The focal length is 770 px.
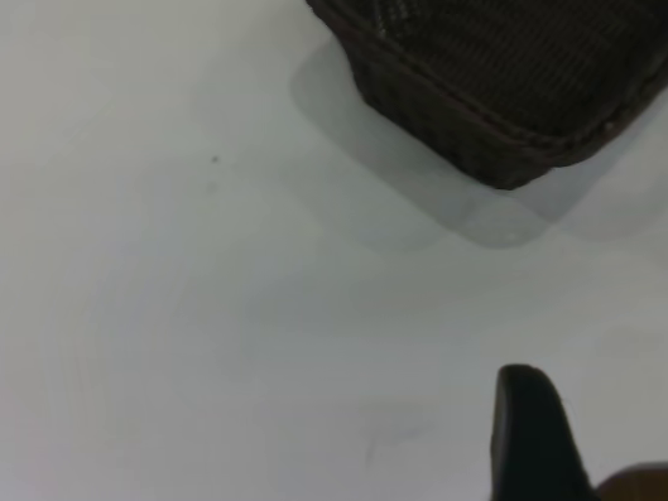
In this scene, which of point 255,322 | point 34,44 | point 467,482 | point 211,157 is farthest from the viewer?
point 34,44

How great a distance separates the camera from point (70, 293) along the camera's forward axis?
0.463 m

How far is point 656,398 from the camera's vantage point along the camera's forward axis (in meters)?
0.421

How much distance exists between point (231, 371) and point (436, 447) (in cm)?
12.0

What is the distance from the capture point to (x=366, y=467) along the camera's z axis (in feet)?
1.345

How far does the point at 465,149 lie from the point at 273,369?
17.2 cm

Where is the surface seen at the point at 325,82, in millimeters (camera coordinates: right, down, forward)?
(-6, -115, 527)

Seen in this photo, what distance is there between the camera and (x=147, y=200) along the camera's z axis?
0.489 m

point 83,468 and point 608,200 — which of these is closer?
point 83,468

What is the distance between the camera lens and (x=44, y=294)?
46.3 centimetres

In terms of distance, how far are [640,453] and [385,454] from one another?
0.135m

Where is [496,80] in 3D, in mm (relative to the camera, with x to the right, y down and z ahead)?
(109, -114, 514)

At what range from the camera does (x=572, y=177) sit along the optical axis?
48.7 cm

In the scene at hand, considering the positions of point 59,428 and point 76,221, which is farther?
point 76,221

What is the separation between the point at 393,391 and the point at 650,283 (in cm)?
16.7

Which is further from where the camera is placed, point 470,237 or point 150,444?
point 470,237

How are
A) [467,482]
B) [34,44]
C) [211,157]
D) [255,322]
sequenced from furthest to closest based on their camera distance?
[34,44], [211,157], [255,322], [467,482]

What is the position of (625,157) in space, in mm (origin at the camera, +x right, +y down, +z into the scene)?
(188, -60, 493)

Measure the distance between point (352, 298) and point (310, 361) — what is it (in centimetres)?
4.6

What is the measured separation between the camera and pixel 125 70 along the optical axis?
0.536 meters

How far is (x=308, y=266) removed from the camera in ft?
1.523

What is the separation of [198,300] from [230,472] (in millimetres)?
101

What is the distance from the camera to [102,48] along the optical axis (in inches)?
21.47
